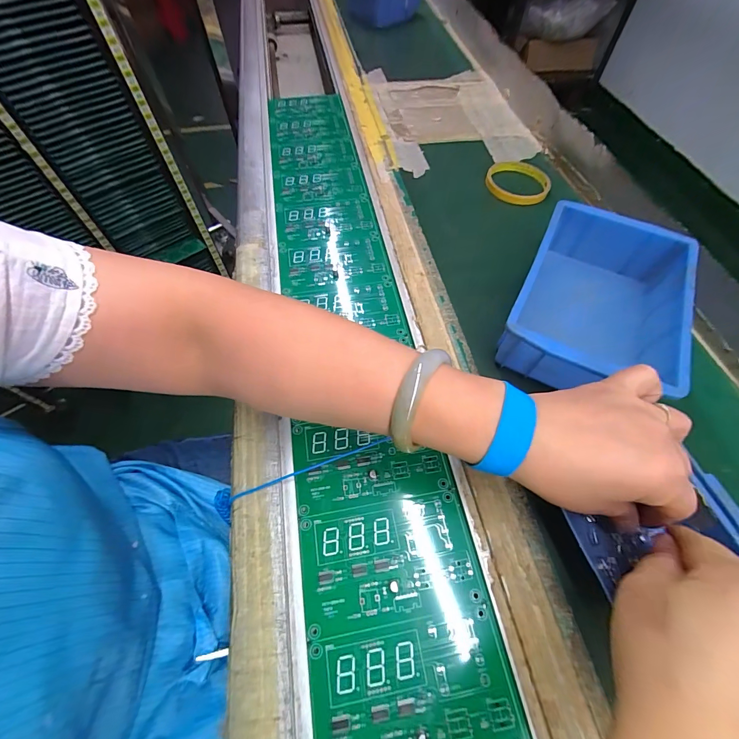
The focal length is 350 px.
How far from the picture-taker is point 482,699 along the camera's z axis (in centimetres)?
21.1

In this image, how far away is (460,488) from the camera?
0.272m

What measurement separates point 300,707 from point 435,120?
72.5 cm

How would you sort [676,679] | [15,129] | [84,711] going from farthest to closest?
[15,129]
[84,711]
[676,679]

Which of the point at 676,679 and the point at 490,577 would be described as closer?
the point at 676,679

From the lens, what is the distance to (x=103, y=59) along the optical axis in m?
0.548

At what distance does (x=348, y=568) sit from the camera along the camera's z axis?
0.246 m

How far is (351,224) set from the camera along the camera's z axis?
1.429 ft

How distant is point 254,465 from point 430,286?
0.245m

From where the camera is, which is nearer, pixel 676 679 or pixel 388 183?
pixel 676 679

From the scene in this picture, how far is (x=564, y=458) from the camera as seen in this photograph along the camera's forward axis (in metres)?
0.186

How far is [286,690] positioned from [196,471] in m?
0.277

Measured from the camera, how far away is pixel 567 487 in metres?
0.192

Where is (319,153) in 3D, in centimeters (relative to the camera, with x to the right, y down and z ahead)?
(-7.6, -32.7, 52.6)

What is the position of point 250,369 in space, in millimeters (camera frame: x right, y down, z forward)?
(-74, 0, 217)

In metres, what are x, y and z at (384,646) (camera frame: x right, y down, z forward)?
(0.010, 0.179, 0.224)

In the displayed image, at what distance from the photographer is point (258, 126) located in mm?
545

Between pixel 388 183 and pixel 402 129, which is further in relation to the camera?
pixel 402 129

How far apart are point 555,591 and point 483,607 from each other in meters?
0.049

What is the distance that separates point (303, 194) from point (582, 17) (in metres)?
2.328

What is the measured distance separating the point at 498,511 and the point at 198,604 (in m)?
0.282

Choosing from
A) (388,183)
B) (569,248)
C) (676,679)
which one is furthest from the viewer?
(388,183)

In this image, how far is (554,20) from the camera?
172.8 cm
